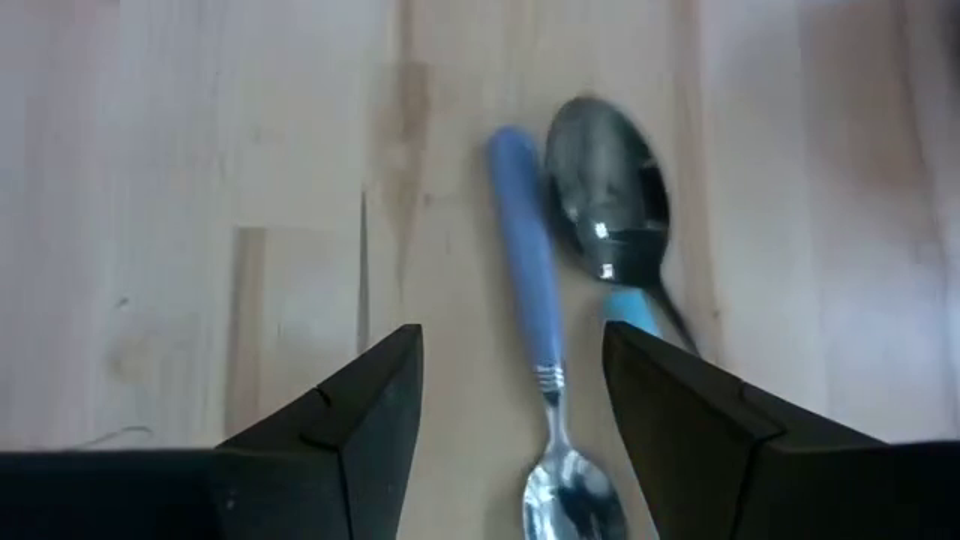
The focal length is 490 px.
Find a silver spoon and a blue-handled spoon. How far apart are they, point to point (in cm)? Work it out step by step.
Silver spoon: at (608, 212), depth ≈ 17.0 cm
Blue-handled spoon: at (525, 317), depth ≈ 17.4 cm
Offset across the image ≈ 4.7 cm
Depth offset = 17.4 − 17.0 = 0.4 cm
Total distance = √(offset across the image² + depth offset²) = √(4.7² + 0.4²) = 4.7 cm
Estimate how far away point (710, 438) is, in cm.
7.3
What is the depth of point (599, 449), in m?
0.174
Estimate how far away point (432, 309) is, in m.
0.173
